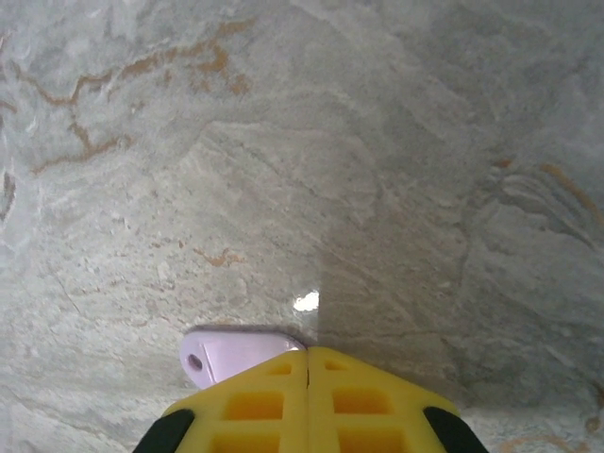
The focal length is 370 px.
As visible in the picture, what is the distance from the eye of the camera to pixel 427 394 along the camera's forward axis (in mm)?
68

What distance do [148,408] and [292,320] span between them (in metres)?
0.088

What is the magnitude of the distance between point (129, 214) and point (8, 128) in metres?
0.051

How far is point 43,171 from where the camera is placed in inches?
4.54

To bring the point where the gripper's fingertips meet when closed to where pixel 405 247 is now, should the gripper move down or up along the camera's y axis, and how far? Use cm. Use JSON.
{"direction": "up", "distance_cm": 3.1}

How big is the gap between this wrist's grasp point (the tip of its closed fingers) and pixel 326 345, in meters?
0.007

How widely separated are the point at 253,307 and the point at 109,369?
85mm

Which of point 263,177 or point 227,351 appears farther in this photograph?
point 227,351

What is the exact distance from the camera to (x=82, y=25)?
0.089 m

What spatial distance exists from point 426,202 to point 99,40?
0.280 feet

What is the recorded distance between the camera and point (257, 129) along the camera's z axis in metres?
0.081

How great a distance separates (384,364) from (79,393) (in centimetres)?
14.6

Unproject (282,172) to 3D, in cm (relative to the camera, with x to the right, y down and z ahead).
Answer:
(-0.5, -1.2, 8.2)

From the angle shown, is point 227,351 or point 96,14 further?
point 227,351

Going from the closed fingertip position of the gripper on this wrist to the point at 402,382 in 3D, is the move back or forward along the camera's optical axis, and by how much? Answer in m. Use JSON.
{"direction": "back", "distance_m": 0.022}

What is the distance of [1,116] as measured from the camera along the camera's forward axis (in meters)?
0.113

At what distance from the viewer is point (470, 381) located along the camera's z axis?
0.083 meters

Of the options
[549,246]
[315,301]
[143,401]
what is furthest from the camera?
[143,401]

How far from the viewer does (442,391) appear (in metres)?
0.087

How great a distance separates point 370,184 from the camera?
0.246 ft

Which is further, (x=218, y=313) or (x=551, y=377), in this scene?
(x=218, y=313)

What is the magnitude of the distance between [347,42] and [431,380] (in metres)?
0.076

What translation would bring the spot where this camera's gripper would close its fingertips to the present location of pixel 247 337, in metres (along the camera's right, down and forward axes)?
(-0.017, -0.004, 0.011)

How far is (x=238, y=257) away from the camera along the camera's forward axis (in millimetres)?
96

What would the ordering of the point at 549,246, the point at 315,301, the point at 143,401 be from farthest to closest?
the point at 143,401 > the point at 315,301 > the point at 549,246

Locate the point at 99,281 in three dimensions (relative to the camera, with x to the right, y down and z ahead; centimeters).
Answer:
(-7.0, 1.9, 12.5)

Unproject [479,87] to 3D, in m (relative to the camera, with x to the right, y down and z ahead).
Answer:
(0.030, -0.023, 0.061)
